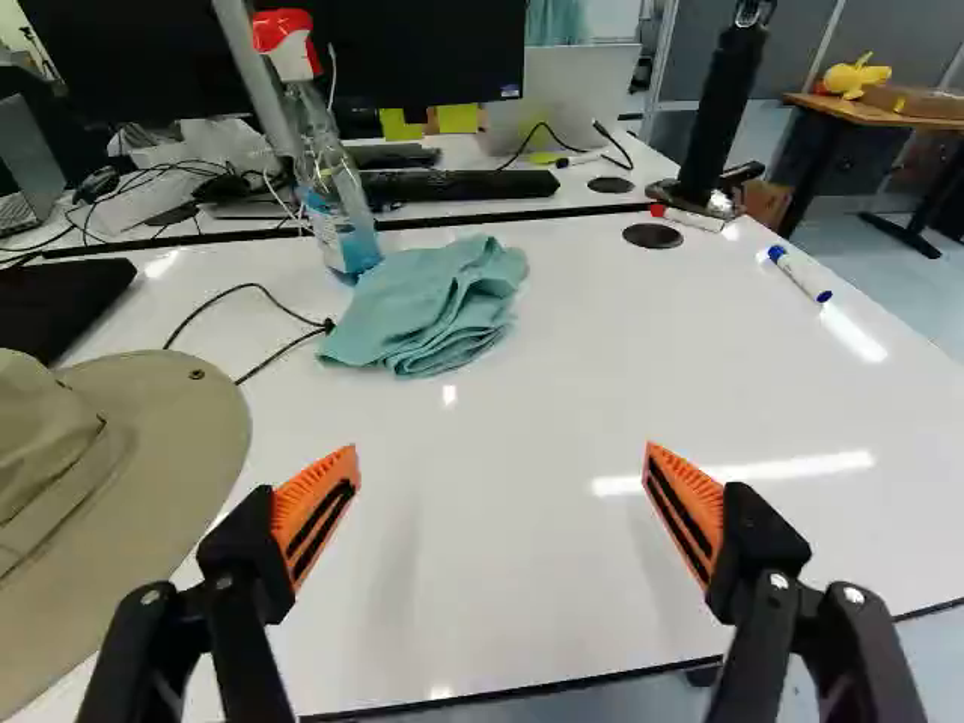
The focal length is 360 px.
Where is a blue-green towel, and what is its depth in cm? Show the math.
Position in the image: (433, 308)
Opposite edges: (330, 331), (517, 291)
Span in the image = √((517 − 330)² + (331 − 291)²) = 191 px
Real span ≈ 20.1 cm
Distance from the camera = focal length × real span ÷ span in the image = 360 × 20.1 ÷ 191 = 37.9 cm
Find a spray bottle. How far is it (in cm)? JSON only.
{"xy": [335, 189], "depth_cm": 39.8}
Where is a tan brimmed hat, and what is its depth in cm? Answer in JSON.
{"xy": [136, 452], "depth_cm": 27.0}
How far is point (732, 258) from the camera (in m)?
0.503
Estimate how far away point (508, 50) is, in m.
0.582
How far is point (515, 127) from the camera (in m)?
0.828
